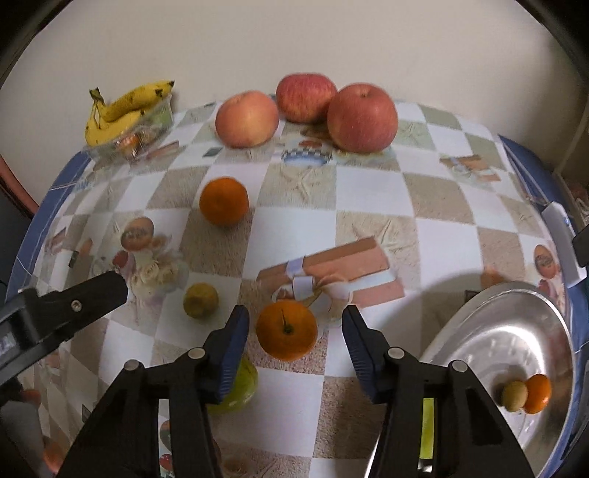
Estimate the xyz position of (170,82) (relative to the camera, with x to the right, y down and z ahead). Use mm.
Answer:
(-206, -285, 254)

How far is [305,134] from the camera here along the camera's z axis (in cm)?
25.0

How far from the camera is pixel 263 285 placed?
16.2 centimetres

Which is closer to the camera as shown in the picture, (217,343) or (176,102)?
(217,343)

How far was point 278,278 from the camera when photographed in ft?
0.533

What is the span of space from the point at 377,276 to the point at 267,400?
0.115m

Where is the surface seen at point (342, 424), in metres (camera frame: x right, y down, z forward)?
(0.032, 0.111, 0.113)

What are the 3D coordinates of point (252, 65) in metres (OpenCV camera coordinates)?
(-0.066, -0.303, 0.267)

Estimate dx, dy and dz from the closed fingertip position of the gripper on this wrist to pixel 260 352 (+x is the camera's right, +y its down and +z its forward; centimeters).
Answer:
(-2.3, 3.1, 1.2)

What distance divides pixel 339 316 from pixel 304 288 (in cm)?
3.1

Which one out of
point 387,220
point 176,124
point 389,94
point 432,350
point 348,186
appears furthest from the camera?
point 176,124

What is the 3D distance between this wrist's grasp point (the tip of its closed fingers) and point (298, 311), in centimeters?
0.4

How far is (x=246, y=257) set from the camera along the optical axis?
173mm

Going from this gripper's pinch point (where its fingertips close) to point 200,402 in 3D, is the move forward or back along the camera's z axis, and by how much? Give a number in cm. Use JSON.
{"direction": "back", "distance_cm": 7.5}

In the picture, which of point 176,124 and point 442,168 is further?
point 176,124

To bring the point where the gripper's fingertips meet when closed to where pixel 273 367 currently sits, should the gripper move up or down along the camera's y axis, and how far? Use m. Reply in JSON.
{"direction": "down", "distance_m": 0.039}

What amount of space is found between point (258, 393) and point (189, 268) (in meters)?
0.113

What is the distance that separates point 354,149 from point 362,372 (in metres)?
0.205

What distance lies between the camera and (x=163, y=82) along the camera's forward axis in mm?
247

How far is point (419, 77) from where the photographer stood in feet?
0.765

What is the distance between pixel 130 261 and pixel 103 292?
0.412ft

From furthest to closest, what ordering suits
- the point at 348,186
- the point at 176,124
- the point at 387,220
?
1. the point at 176,124
2. the point at 348,186
3. the point at 387,220

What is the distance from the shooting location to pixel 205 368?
2.82 inches

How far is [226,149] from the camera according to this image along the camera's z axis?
0.245 metres

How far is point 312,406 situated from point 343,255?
0.355 feet

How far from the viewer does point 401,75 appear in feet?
0.794

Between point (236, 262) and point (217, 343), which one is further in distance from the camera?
point (236, 262)
